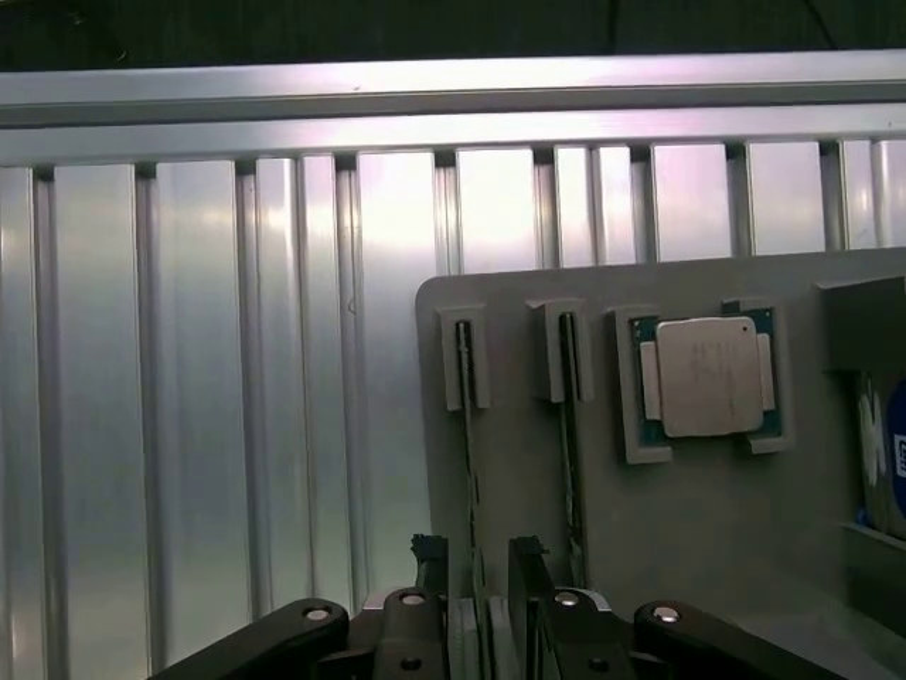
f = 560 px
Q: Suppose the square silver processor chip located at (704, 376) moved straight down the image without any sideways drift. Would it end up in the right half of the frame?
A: yes
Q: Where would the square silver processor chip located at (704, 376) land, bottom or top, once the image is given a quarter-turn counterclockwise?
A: top
